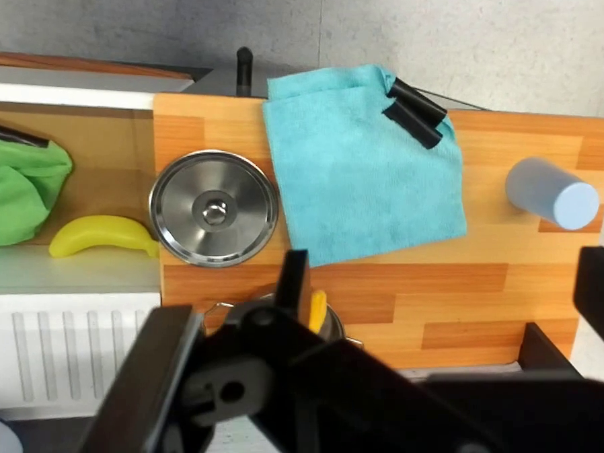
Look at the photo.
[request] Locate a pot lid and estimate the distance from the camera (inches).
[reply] (214,208), 16 in
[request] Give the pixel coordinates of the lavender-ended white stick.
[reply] This photo doesn't show any lavender-ended white stick.
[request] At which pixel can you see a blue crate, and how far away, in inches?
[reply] There isn't a blue crate in this view.
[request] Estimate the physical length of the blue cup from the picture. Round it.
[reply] Around 3 in long.
